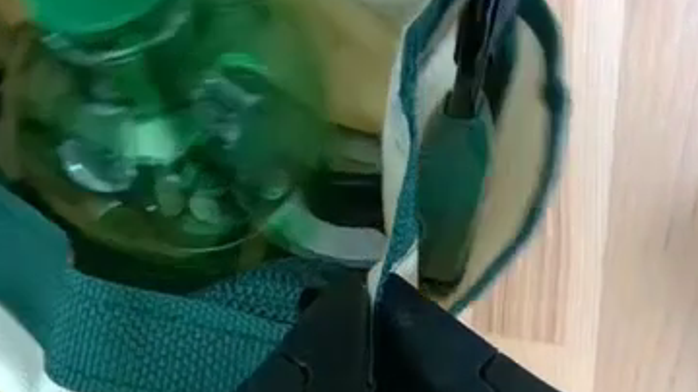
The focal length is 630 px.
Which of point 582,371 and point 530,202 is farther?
point 582,371

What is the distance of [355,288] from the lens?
0.097 metres

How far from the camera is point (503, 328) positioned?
237mm

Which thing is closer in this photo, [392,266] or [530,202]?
[392,266]

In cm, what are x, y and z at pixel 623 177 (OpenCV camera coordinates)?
(10.6, -0.7, 25.0)

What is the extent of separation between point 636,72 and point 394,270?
196 millimetres

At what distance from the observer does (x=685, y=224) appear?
9.79 inches

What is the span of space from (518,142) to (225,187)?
0.236 feet

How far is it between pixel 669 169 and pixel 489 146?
0.152 meters

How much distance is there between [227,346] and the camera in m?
0.110

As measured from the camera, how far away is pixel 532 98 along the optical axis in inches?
5.40

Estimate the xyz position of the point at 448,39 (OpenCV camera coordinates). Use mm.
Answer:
(20, -32, 130)

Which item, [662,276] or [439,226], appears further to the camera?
[662,276]

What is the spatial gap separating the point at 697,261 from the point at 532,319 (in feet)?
0.222

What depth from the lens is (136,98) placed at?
14.7 cm

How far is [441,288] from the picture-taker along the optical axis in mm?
134

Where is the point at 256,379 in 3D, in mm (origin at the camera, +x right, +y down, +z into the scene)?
(-10, 20, 67)

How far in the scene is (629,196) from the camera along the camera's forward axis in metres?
0.249

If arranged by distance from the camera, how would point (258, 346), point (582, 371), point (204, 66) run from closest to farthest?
point (258, 346) < point (204, 66) < point (582, 371)

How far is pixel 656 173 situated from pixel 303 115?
0.156 m

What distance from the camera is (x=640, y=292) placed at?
24.3 centimetres

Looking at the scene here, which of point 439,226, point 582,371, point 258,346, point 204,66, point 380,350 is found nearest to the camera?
point 380,350

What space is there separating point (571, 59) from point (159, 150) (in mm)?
177
